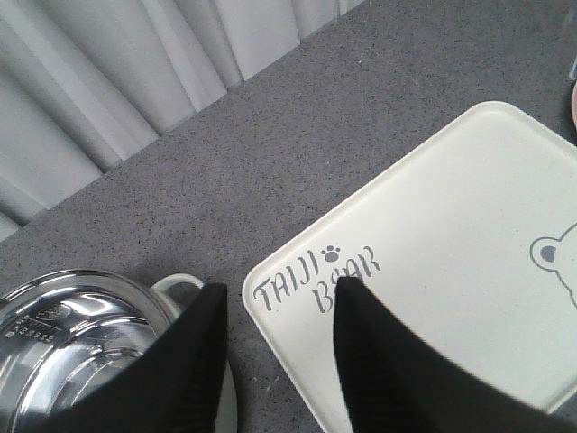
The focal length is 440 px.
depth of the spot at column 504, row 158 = 48.4 cm
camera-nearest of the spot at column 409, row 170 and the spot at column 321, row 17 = the spot at column 409, row 170
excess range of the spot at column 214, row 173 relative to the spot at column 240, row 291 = 9.8 cm
